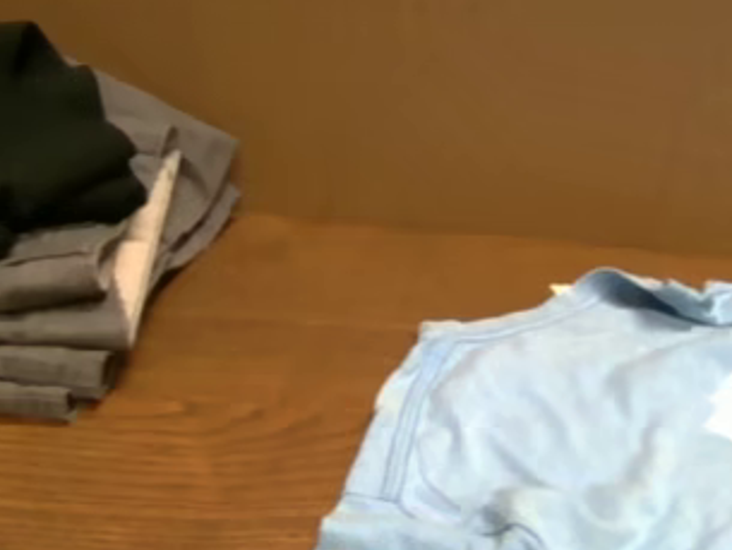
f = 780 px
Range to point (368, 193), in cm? 60.8 cm
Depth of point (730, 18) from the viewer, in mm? 543 mm
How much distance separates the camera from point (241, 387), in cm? 41.1 cm
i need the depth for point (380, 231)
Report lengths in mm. 606 mm
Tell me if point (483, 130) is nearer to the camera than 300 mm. no
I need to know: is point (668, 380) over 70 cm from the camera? no
